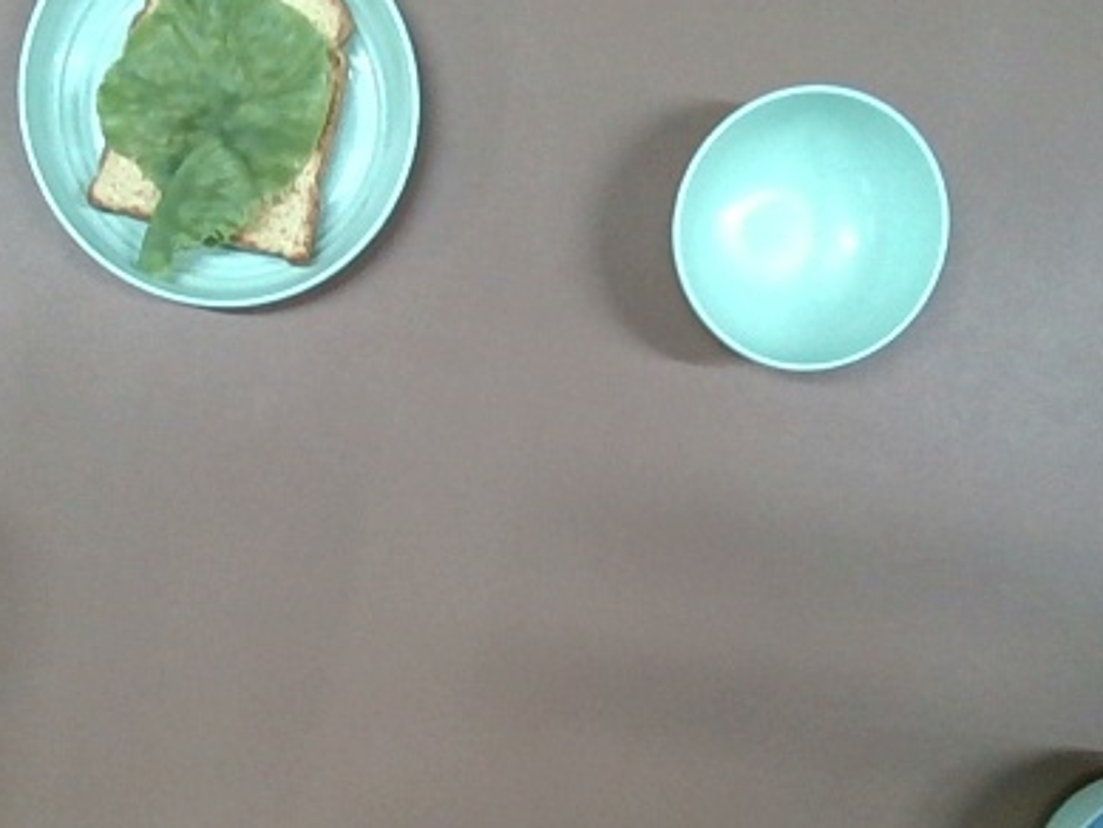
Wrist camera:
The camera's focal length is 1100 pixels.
How far into the scene is the bowl seen at column 815, row 205, counting from the camera?
Options: 0.265 meters | 0.123 meters | 0.570 meters | 0.057 meters
0.570 meters
To pick up the bowl seen at column 815, row 205, how wide is it across?
Options: 0.134 meters | 0.242 meters | 0.789 meters | 0.438 meters
0.134 meters
